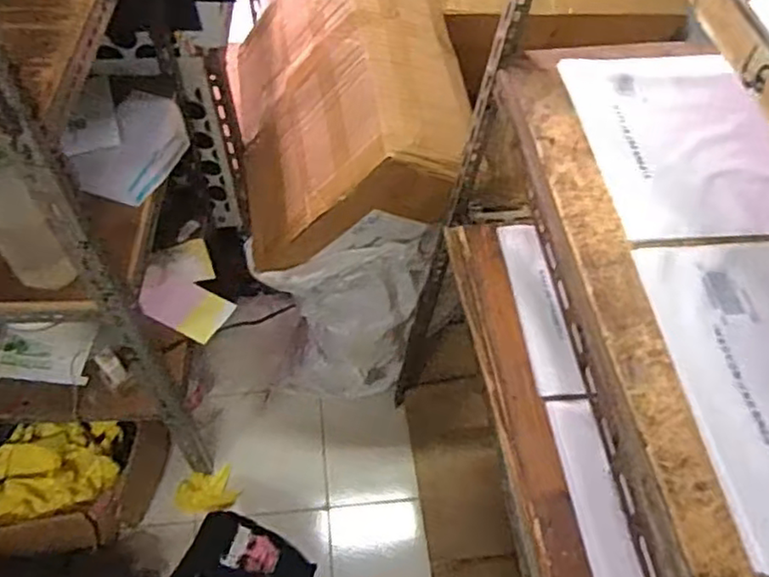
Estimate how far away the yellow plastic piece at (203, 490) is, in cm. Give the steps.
Edges: (176, 493), (238, 493)
True span ≈ 14.4 cm
Span in pixels = 238 - 176 = 62 px
Focal length ≈ 660 px
Depth = focal length × true span / span in pixels = 660 × 14.4 / 62 = 153.3 cm
